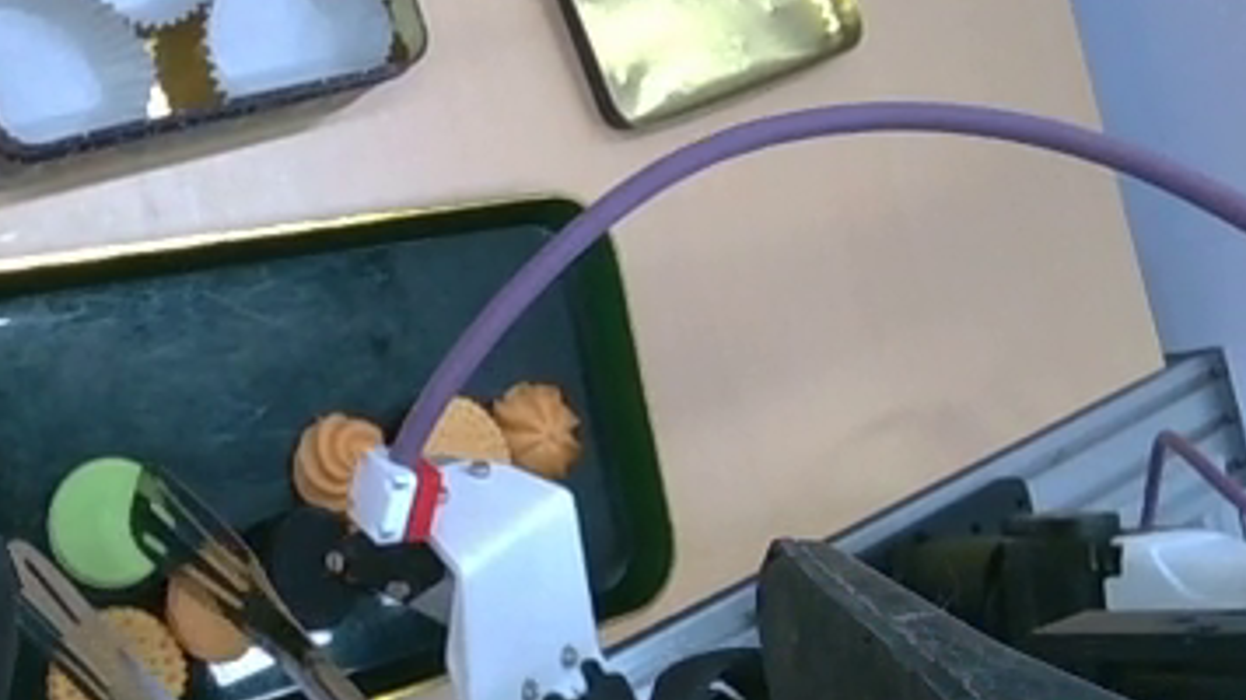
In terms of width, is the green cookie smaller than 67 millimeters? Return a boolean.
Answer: True
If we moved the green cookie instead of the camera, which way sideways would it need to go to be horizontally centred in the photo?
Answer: Right.
